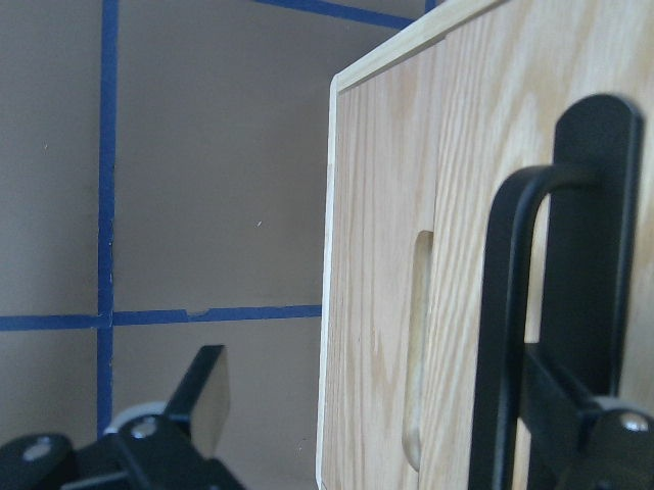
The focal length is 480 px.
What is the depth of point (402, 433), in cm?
25.6
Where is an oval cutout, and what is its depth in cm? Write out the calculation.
Pixel: (416, 346)
Edges: (410, 463), (423, 231)
Size in the image = sqrt((423 - 410)^2 + (463 - 231)^2) = 232 px
True size: about 12.1 cm
Distance = focal length * true size / size in the image = 480 * 12.1 / 232 = 25.0 cm
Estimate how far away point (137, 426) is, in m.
0.099
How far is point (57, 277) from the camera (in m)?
0.323
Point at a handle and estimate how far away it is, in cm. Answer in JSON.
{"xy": [506, 338], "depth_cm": 13.2}
